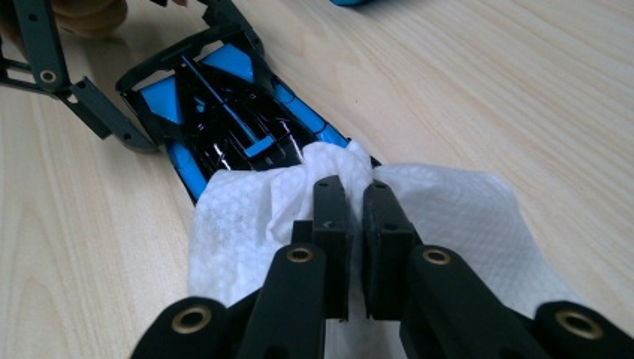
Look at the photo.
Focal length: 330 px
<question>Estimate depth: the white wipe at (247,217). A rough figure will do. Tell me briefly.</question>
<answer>The range from the camera to the white wipe at (247,217) is 10 cm.</answer>
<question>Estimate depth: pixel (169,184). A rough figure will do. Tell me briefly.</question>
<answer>The range from the camera to pixel (169,184) is 16 cm.</answer>
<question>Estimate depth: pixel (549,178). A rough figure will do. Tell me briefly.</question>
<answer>The range from the camera to pixel (549,178) is 14 cm.</answer>
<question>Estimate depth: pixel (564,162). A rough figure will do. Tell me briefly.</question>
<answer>The range from the camera to pixel (564,162) is 14 cm.</answer>
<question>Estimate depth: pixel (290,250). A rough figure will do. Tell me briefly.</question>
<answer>The range from the camera to pixel (290,250) is 7 cm.</answer>
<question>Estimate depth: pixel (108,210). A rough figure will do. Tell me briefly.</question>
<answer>The range from the camera to pixel (108,210) is 15 cm.</answer>
